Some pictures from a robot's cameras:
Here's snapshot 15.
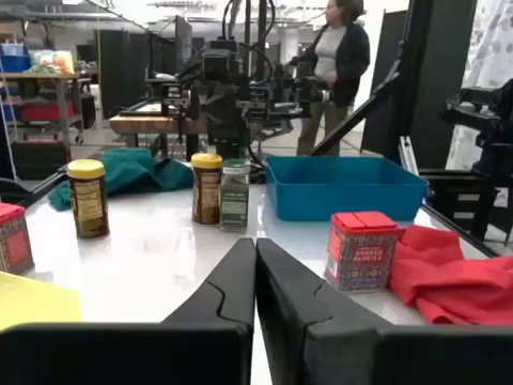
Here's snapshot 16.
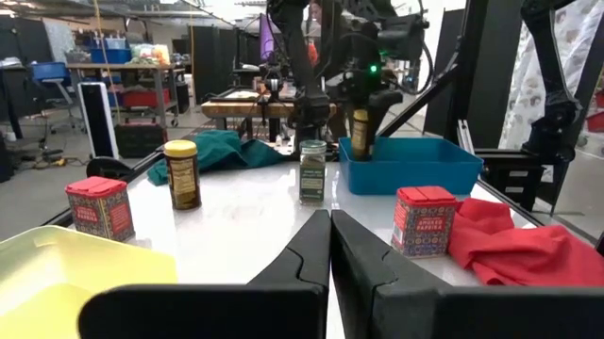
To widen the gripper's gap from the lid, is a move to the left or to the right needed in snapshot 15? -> right
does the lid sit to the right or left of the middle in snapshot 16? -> left
